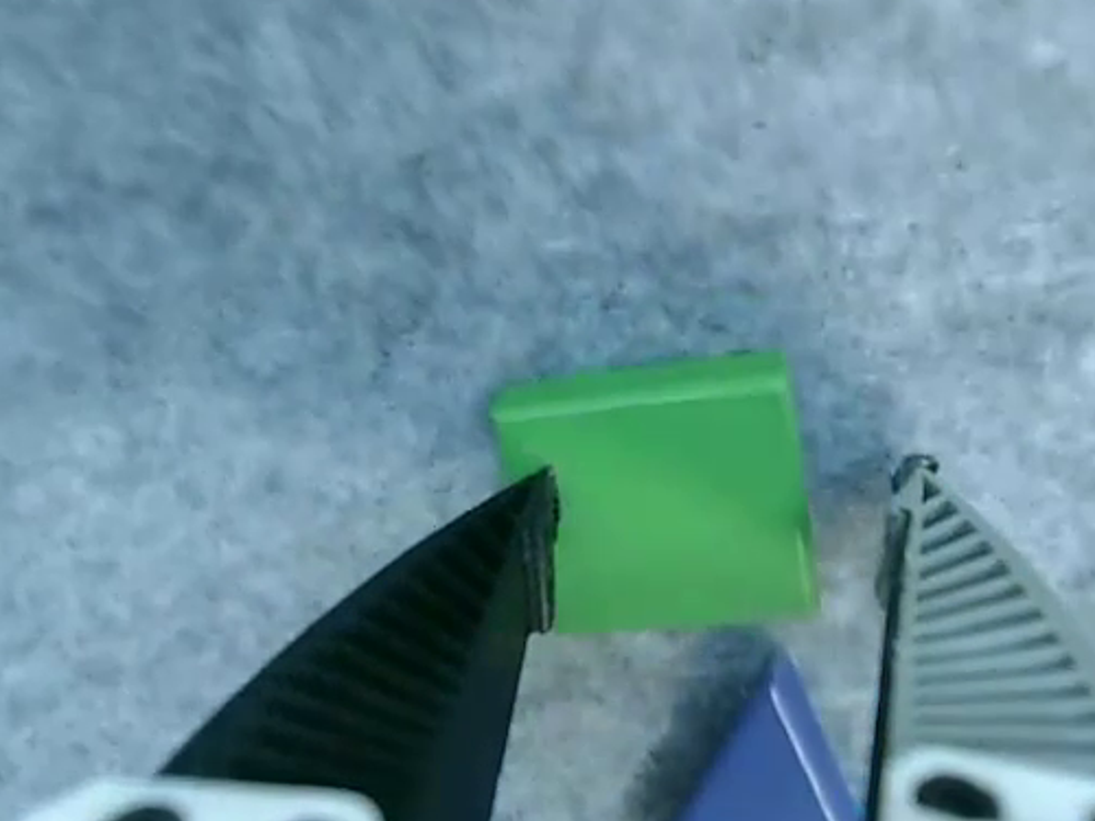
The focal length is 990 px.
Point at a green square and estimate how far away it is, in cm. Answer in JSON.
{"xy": [669, 493], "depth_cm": 11.3}
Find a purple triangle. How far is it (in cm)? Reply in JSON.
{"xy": [771, 808], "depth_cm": 13.5}
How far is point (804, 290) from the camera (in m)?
0.109
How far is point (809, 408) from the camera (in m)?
0.116
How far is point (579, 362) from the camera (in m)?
0.113
